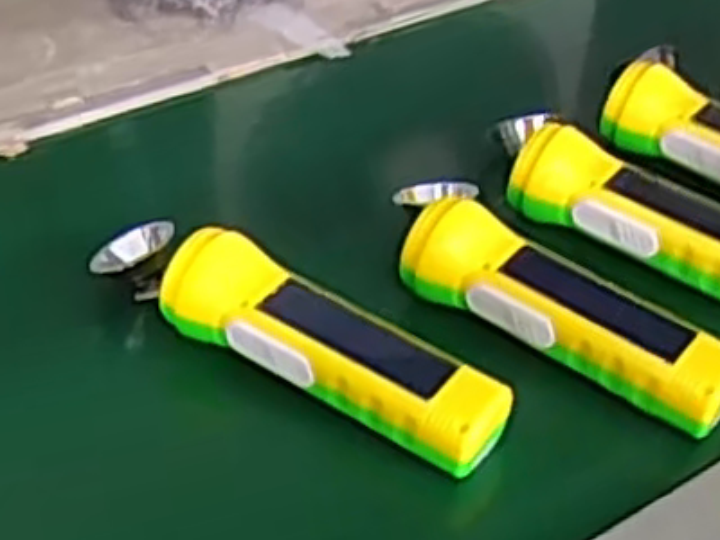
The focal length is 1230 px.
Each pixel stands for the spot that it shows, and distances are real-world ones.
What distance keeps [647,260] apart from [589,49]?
55.9 cm

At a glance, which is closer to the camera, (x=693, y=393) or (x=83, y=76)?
(x=693, y=393)

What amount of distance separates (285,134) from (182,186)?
10.0 cm

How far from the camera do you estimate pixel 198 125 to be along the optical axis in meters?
1.056

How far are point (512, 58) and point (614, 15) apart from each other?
121mm

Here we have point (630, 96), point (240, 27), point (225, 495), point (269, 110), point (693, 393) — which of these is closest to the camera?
point (693, 393)

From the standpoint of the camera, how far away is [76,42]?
0.806m

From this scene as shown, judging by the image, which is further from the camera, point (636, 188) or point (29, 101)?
point (29, 101)

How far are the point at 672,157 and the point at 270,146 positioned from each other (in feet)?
1.451

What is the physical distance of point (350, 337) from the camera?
1.783 ft

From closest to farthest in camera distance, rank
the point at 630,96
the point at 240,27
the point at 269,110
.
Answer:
1. the point at 630,96
2. the point at 240,27
3. the point at 269,110

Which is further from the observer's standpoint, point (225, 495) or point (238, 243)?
point (225, 495)

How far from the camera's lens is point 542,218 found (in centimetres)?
65.1

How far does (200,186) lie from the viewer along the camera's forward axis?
1060 millimetres

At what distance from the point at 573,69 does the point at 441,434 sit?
705mm

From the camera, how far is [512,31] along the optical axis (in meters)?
1.094

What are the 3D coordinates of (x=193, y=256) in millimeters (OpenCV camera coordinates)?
(-77, -6, 566)

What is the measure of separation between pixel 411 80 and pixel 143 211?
0.260 metres

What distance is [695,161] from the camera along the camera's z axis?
0.697 meters

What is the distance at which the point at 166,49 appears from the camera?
80.2cm

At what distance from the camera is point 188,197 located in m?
1.063

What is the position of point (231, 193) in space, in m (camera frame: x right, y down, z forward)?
(-0.112, -0.066, 1.062)

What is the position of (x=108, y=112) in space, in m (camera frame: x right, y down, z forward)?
(-0.153, -0.096, 0.746)
